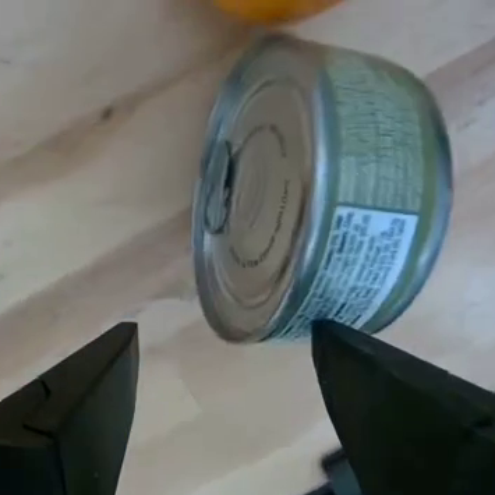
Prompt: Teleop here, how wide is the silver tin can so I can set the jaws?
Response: The true width of the silver tin can is 7.5 cm.

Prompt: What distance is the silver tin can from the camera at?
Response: Seen from the camera, the silver tin can lies at a depth of 10.0 cm.

